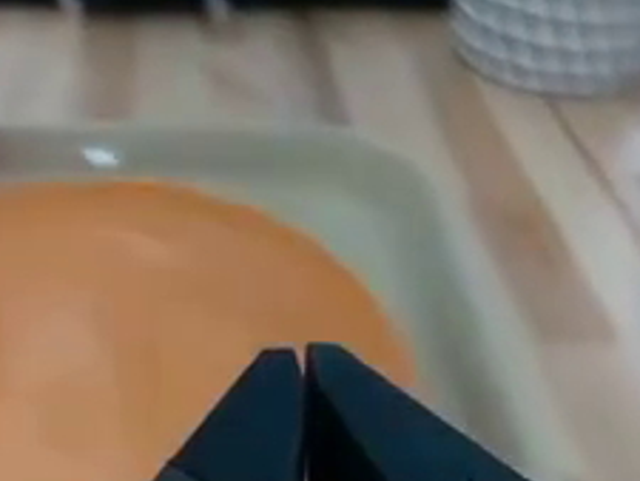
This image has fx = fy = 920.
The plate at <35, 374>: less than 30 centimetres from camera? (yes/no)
no
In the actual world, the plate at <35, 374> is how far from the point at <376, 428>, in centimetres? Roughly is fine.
I get 30 centimetres.
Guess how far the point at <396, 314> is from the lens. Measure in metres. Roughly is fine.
The camera is 0.41 metres from the point at <396, 314>.
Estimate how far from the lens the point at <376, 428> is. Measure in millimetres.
Roughly 83 millimetres.
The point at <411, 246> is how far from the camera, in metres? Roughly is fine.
Estimated at 0.45 metres.
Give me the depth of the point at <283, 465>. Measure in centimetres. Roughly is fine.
Around 7 centimetres.
